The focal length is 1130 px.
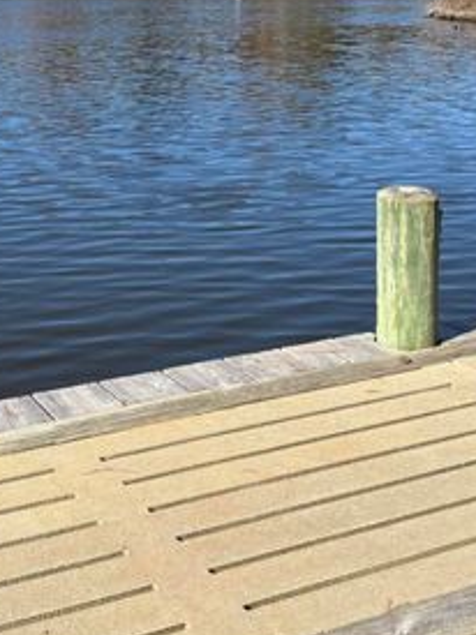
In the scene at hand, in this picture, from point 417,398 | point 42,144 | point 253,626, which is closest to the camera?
point 253,626

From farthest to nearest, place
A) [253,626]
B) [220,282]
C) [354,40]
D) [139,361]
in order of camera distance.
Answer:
[354,40] → [220,282] → [139,361] → [253,626]

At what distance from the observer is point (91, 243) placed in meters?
10.2

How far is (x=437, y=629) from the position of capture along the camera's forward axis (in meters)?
3.33

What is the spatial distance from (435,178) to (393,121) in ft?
13.9

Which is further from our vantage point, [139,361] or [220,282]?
[220,282]

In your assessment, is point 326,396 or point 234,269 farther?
point 234,269

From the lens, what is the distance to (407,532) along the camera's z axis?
12.8 ft

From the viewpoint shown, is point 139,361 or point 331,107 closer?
point 139,361

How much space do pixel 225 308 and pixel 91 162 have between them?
5.68 metres

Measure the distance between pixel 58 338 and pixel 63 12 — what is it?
115 feet

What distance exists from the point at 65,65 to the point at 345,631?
21.9 meters

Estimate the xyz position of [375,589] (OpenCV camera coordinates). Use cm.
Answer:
(42, 82, 358)

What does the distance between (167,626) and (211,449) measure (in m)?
1.25

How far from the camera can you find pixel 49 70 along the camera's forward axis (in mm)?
23055

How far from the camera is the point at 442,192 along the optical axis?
12.3 meters

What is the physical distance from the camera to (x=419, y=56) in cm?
2667

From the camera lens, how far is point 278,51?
90.3 ft

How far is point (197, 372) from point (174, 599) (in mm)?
1841

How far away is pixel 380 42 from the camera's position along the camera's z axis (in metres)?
30.3

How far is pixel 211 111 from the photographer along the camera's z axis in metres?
17.7

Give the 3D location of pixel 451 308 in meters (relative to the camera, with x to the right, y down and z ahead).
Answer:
(1.60, -0.08, 8.56)

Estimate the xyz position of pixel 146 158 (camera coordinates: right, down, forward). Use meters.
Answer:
(-1.14, -2.00, 13.97)
